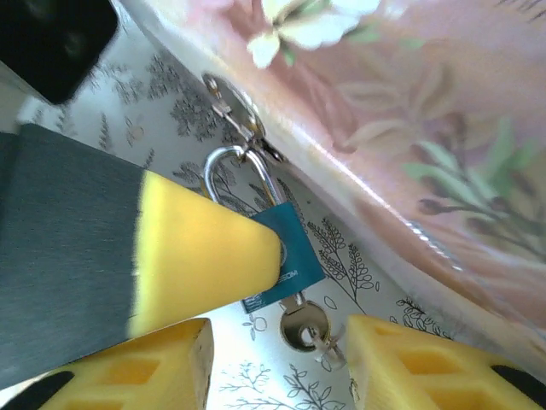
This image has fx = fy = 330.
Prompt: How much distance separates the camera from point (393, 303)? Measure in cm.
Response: 13.1 centimetres

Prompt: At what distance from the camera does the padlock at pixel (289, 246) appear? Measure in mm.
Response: 92 millimetres

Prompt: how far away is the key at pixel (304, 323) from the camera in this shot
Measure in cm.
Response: 13.6 centimetres

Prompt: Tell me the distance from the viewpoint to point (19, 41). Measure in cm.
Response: 9.7 centimetres

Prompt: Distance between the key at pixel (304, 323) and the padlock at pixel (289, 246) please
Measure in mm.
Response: 57 millimetres

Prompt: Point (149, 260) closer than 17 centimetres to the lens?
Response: yes

